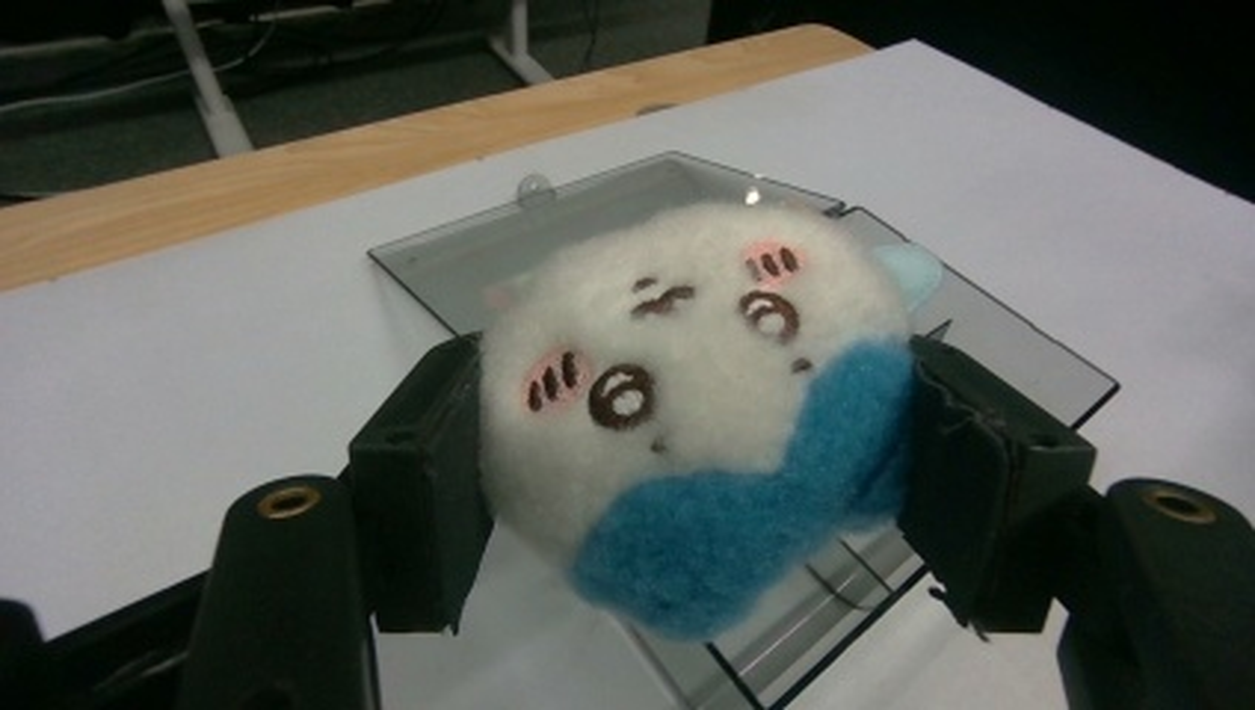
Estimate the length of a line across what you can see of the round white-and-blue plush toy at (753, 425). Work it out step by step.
Physical size ~ 5.5 cm
Opposite edges: (482, 378), (908, 452)
Apparent size = sqrt((908 - 482)**2 + (452 - 378)**2) = 432 px
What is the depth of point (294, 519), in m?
0.064
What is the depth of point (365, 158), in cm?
38.6
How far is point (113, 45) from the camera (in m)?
1.681
